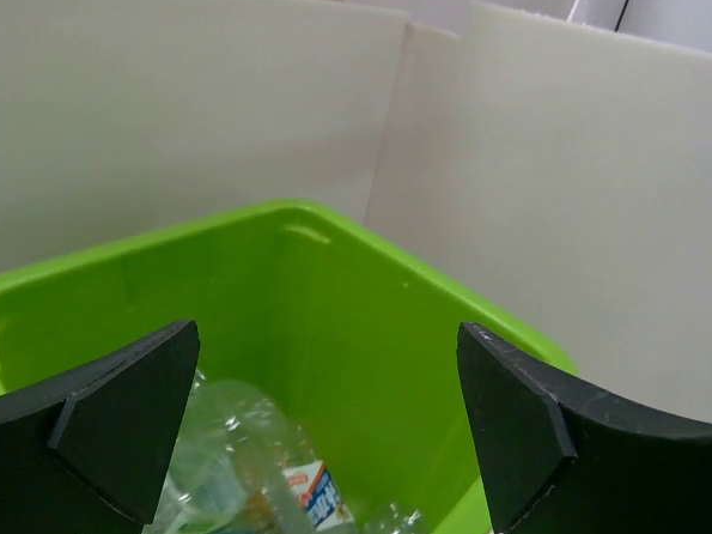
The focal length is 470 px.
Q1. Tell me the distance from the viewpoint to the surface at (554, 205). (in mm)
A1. 555

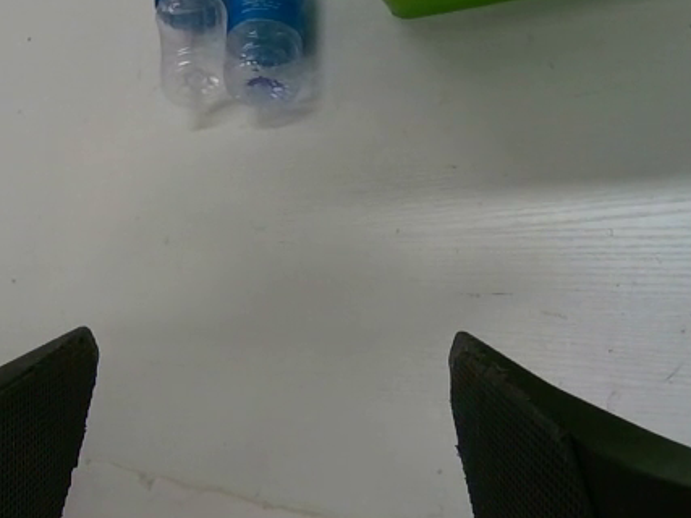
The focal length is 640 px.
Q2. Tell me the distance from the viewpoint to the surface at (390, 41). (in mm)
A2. 505

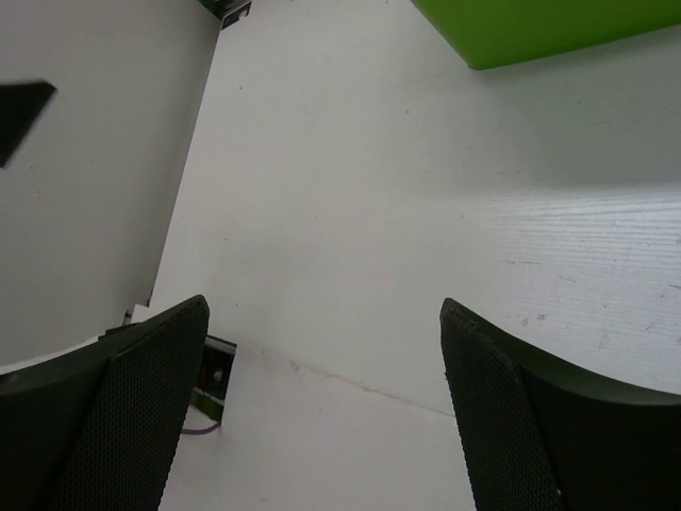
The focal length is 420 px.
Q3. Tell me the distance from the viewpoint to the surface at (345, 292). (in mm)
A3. 525

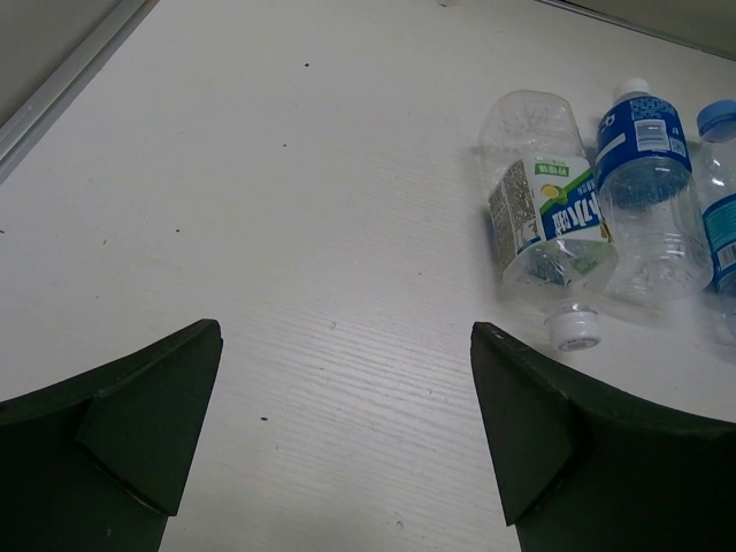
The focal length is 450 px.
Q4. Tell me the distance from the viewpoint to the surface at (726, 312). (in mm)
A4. 335

